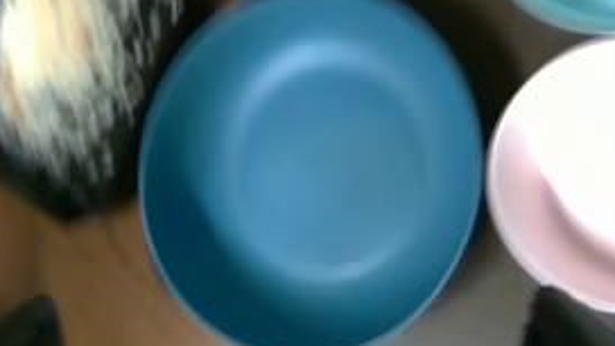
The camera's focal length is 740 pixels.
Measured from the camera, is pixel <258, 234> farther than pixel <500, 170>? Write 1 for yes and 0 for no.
1

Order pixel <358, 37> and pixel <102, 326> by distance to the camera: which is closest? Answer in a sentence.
Pixel <358, 37> is nearer the lens.

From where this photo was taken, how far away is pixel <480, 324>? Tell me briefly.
Approximately 0.40 metres.

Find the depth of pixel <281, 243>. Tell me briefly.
Somewhere near 0.45 metres.

